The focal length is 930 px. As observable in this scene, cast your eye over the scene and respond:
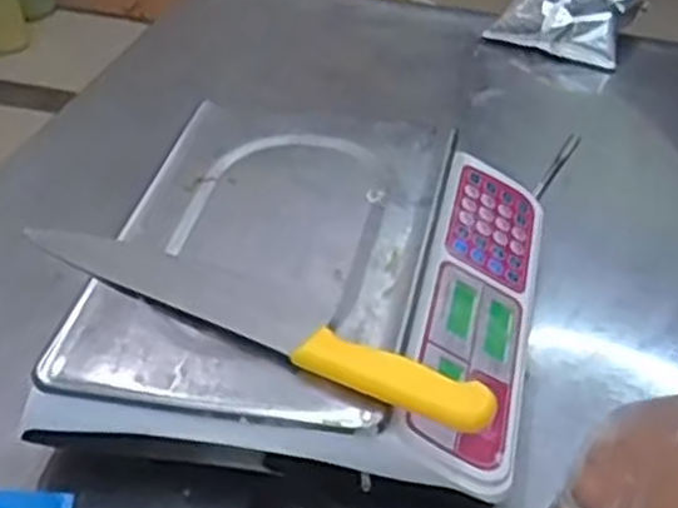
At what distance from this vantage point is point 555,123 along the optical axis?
101.8 cm

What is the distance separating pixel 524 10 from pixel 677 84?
8.37 inches

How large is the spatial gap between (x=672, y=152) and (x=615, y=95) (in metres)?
0.11

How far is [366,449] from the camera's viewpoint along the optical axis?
593 millimetres

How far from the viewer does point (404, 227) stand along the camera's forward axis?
0.70 meters

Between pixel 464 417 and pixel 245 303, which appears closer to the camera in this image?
pixel 464 417

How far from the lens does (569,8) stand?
1.10 metres

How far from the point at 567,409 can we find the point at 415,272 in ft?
0.52

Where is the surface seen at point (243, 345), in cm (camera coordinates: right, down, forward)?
(-6.1, 6.0, 62.9)

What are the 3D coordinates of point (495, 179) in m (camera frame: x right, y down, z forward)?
(0.139, -0.066, 0.805)

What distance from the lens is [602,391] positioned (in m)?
0.72

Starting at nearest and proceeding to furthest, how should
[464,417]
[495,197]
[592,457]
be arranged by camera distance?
[592,457] < [464,417] < [495,197]

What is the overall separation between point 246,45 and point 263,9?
63 millimetres

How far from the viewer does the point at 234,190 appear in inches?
29.72

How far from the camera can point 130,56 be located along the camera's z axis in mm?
1047

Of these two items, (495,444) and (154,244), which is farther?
(154,244)

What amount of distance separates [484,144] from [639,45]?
267 mm

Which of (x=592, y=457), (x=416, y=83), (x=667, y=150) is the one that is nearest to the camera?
(x=592, y=457)

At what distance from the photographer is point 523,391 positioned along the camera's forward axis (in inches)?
26.37

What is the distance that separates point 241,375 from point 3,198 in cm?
39.6

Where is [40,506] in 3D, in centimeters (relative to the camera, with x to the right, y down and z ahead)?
(-18.7, 16.1, 62.7)

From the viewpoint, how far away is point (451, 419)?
0.56 metres

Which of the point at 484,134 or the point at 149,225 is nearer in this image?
the point at 149,225
